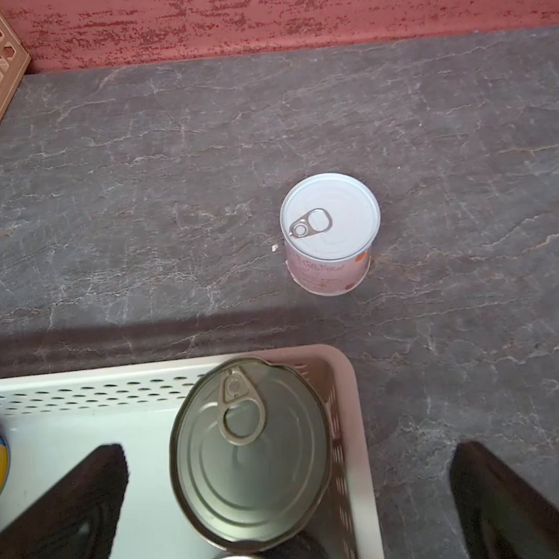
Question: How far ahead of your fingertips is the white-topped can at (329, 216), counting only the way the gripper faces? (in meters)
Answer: 0.194 m

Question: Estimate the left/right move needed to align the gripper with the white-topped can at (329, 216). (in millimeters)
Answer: right: 33 mm

